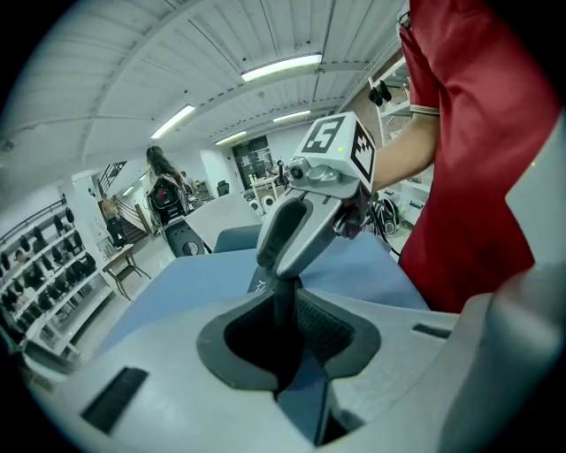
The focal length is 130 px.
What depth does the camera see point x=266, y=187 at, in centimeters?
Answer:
354.7 cm
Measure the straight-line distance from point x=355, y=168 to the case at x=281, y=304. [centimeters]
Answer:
14.6 cm
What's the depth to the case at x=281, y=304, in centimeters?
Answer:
10.4 cm
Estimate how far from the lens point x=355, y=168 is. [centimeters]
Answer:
12.1 cm
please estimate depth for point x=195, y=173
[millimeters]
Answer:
4053 mm
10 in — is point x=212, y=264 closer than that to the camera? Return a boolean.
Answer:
False
